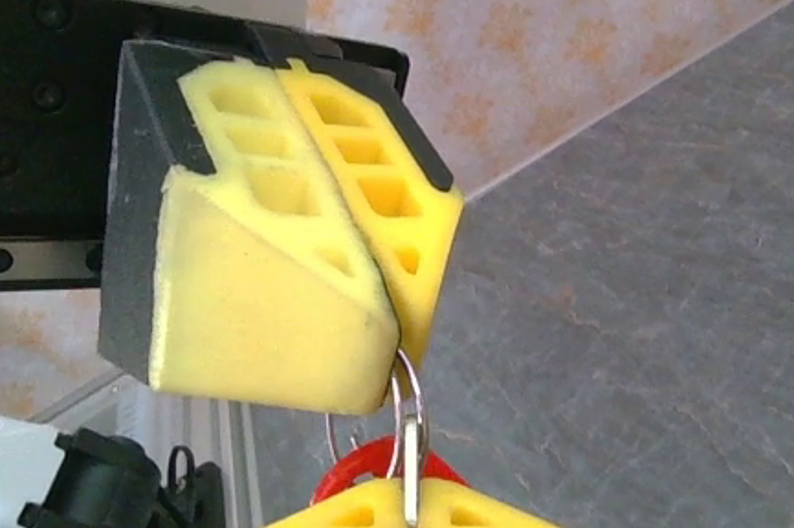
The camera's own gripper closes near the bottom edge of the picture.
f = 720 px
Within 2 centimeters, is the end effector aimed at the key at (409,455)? yes
